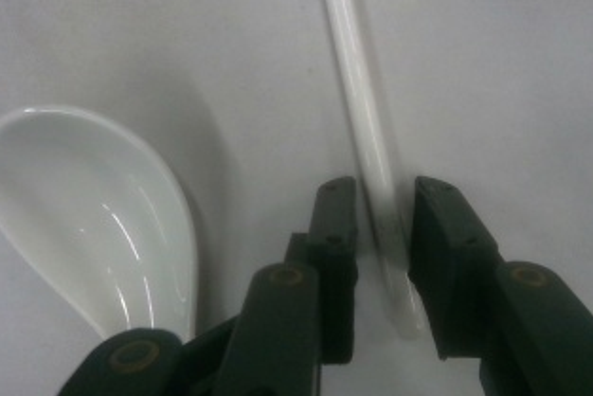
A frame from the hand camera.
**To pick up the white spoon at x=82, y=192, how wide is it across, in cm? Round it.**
~5 centimetres.

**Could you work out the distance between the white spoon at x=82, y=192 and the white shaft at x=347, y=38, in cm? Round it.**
~7 centimetres.

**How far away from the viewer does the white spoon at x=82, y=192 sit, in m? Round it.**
~0.09 metres.

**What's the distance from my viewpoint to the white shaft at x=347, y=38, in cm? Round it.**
~10 centimetres.

